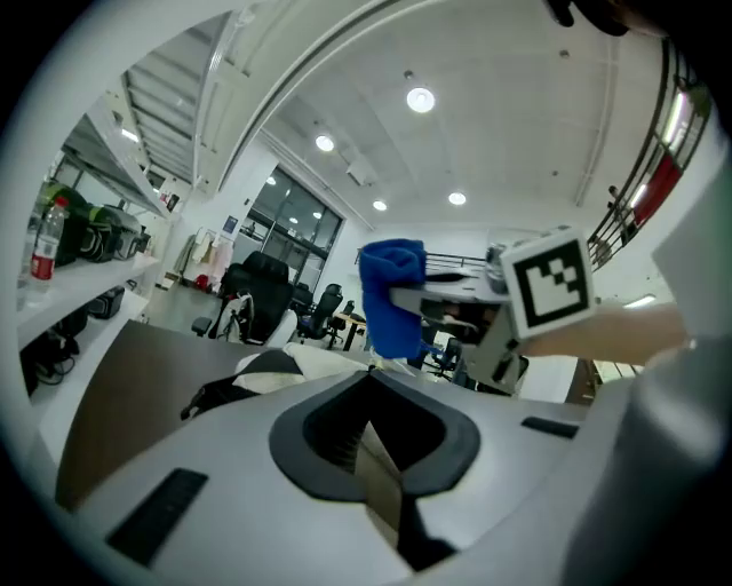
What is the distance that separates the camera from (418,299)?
17.0cm

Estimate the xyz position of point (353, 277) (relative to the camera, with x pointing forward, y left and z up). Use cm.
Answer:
(774.9, 52.3, 43.8)

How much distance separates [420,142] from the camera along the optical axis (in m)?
3.848

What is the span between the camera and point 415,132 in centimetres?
360.3

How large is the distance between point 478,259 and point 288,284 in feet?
18.516

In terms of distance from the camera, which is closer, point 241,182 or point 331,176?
point 241,182

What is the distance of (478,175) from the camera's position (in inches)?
160.26

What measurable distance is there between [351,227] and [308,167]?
3.011 meters

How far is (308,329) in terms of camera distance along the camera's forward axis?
90.07 inches

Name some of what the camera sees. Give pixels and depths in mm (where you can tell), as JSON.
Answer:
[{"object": "backpack", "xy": [269, 365]}, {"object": "cloth", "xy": [391, 327], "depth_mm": 212}]

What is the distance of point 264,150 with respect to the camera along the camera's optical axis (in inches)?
157.37

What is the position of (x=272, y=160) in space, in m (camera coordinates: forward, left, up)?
(4.277, 2.887, 3.942)

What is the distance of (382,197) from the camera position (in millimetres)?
6330

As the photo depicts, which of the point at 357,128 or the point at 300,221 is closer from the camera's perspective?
the point at 357,128

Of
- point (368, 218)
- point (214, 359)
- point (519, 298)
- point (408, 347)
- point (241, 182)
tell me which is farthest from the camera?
point (368, 218)

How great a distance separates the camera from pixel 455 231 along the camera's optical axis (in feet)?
18.647

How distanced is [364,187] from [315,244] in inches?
114.27

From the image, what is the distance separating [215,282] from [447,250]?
7200mm
